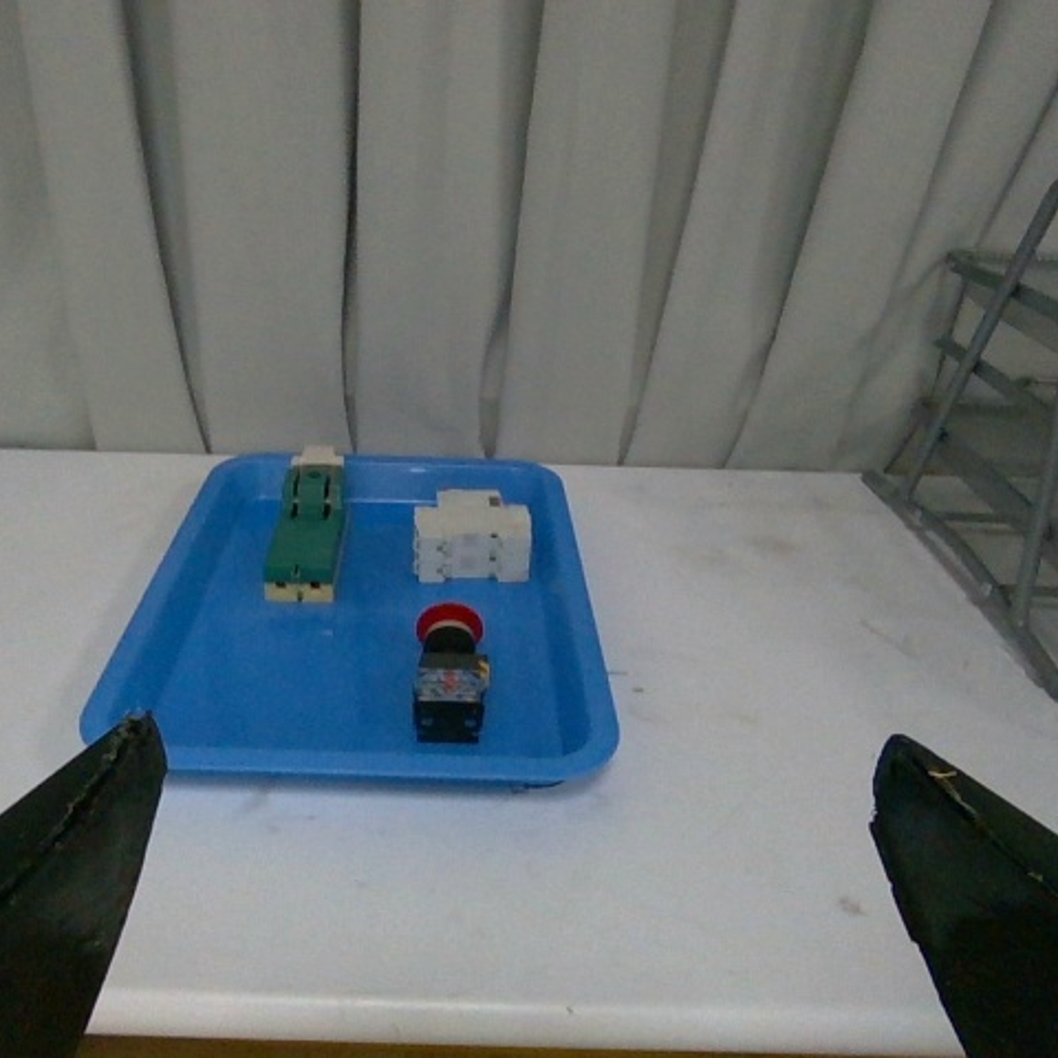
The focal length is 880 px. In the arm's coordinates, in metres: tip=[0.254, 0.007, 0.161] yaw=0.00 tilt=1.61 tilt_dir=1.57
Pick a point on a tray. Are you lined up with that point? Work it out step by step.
Tray: pixel (228, 708)
Where the gripper would land if it went straight down: below the picture
Offset right in the picture ≈ -0.109 m
Offset up in the picture ≈ 0.298 m
Picture right, in the arm's axes = (cos(yaw), sin(yaw)) = (cos(0.00), sin(0.00)) = (1.000, 0.000)
Picture up, in the arm's axes = (-sin(yaw), cos(yaw)) = (0.000, 1.000)
Move = offset right × picture right + offset up × picture up = -0.109 × (1.000, 0.000) + 0.298 × (0.000, 1.000) = (-0.109, 0.298) m
New position = tip + move = (0.254, 0.007) + (-0.109, 0.298) = (0.145, 0.305) m
Length of the move = √((-0.109)² + 0.298²) = 0.317 m
Lined up (within 0.02 m)? 0.317 ≥ 0.02, so no
